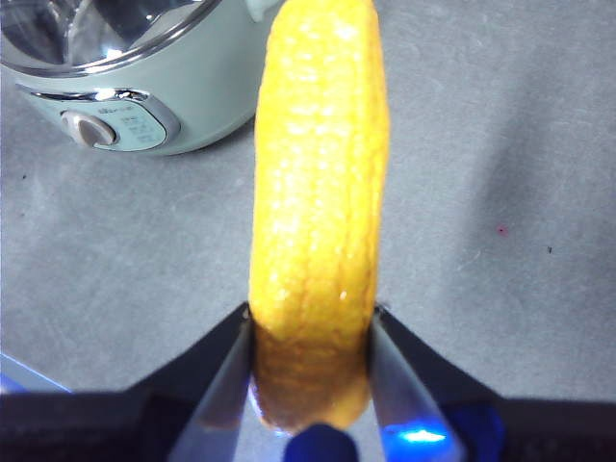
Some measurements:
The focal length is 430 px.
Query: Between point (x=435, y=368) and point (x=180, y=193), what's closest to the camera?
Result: Point (x=435, y=368).
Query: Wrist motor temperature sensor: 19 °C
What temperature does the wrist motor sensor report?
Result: The wrist motor sensor reports a temperature of 19 °C.
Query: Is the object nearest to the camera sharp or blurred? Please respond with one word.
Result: Blurred
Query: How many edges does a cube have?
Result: A cube has twelve edges.
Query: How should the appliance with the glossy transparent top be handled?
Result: Gently, keeping it upright
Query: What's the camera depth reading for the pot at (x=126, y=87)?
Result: 30 cm.
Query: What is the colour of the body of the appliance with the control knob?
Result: Pale green
